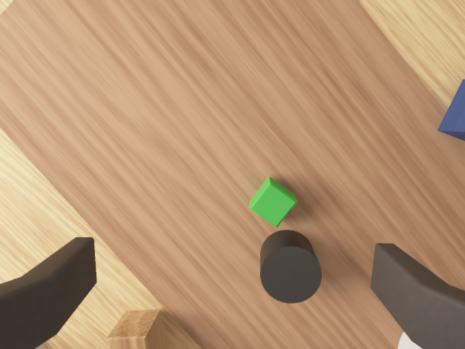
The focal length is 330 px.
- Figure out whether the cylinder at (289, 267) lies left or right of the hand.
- Easy: right.
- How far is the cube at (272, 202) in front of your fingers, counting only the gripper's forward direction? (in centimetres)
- That'd be 11.6 centimeters.
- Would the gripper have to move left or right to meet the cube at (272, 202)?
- The answer is right.
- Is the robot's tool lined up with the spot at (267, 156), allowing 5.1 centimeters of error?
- yes
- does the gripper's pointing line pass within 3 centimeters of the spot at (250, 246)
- no
